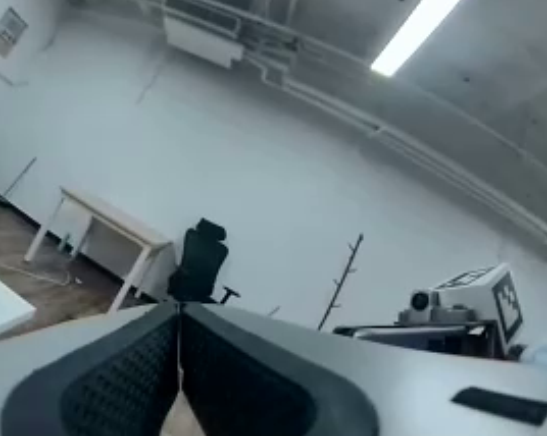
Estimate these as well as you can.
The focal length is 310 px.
- Pixel (141, 33) closer than pixel (15, 231)?
= no
- Find the depth of pixel (82, 90). Report lengths in metres.
= 3.12
- How far into the scene is pixel (27, 147), counting from the camera in metres?
= 2.93
- How far off is pixel (82, 90) from pixel (147, 35) in metres?
= 1.16
- Estimate depth: pixel (196, 53). Report lengths in metres.
= 3.24
- Checking: how far is pixel (147, 35) from my camera right now in metres?
= 3.34
